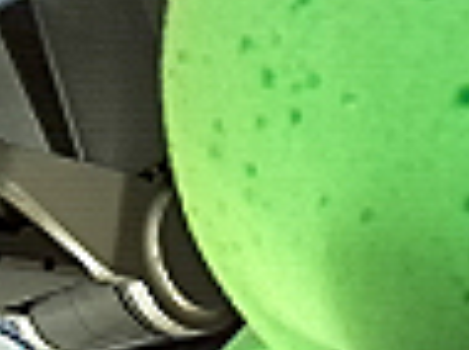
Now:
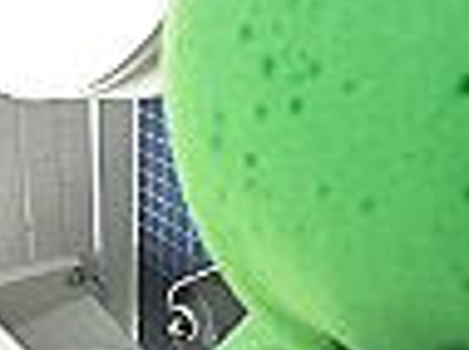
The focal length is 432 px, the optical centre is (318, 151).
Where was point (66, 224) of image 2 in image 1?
out of view
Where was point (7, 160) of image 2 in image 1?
out of view
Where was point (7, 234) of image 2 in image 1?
out of view
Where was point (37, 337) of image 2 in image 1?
out of view
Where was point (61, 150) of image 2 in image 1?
out of view
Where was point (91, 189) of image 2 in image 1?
out of view
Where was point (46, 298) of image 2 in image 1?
out of view
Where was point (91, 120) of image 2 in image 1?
out of view
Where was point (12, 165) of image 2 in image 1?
out of view
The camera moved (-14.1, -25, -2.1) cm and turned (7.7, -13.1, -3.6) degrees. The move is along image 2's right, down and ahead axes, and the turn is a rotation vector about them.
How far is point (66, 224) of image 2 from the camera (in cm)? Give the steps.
Same point in image 1: out of view, so can't triangulate
Estimated depth: about 104.6 cm
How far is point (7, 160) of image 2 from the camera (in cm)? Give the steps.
Same point in image 1: out of view, so can't triangulate
Estimated depth: about 89.1 cm
